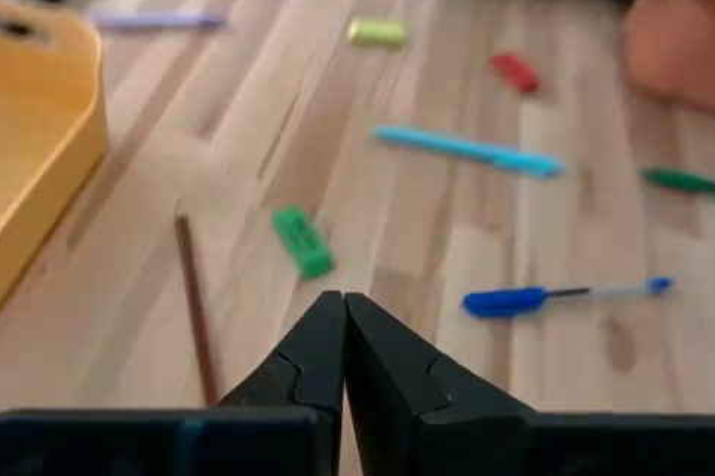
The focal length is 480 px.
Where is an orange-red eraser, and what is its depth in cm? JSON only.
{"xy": [509, 64], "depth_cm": 41.4}
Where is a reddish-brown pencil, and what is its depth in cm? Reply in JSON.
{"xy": [183, 235], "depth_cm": 29.8}
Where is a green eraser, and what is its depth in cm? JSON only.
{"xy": [309, 251], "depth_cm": 29.4}
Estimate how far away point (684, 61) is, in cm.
36.1
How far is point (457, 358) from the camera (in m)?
0.27
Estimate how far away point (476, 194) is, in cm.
33.5
